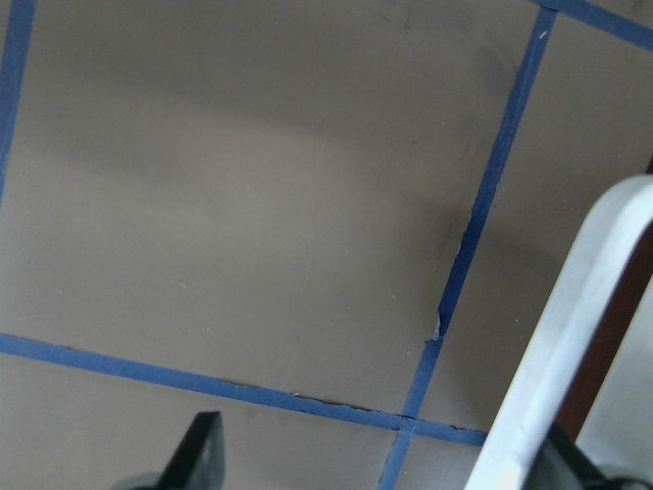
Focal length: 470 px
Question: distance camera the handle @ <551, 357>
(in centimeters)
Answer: 11.9 cm

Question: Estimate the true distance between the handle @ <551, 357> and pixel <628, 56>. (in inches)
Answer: 8.3 in

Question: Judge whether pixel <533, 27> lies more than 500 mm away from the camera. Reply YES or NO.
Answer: NO

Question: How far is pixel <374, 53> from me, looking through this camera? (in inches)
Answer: 9.2 in

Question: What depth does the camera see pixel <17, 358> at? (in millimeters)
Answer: 240 mm

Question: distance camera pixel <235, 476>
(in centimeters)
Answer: 27.0 cm

